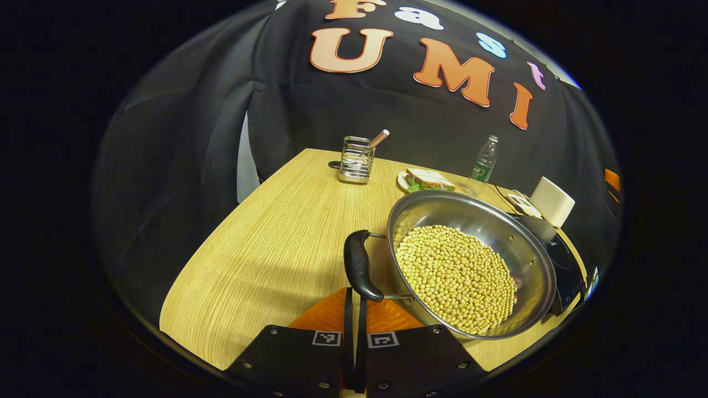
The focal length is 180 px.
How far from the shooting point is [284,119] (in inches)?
25.71

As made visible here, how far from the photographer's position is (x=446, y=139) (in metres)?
0.616

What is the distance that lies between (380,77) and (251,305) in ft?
2.526

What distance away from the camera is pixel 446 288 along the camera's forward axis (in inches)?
6.69

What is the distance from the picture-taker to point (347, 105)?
1.926ft

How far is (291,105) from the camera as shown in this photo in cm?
60.6

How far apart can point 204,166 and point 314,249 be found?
55.6 centimetres

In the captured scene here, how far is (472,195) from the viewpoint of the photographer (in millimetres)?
477

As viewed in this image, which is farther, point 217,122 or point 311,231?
point 217,122

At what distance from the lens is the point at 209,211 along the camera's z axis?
50.7cm

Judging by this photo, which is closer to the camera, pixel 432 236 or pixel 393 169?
pixel 432 236

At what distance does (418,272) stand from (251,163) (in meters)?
0.787

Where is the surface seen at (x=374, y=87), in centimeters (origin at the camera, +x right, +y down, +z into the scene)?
(7.7, -48.3, 52.9)

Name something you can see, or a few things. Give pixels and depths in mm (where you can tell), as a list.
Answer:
- plate (402,181): 453 mm
- steel pot (487,221): 263 mm
- wooden table (277,242): 209 mm
- wire utensil holder (355,160)
- black induction cooktop (565,260)

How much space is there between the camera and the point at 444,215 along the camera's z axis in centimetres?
28.4

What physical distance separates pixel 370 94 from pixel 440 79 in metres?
0.295

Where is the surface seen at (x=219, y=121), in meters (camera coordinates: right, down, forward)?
(-0.465, -0.313, 0.413)

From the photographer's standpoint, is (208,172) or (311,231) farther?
(208,172)
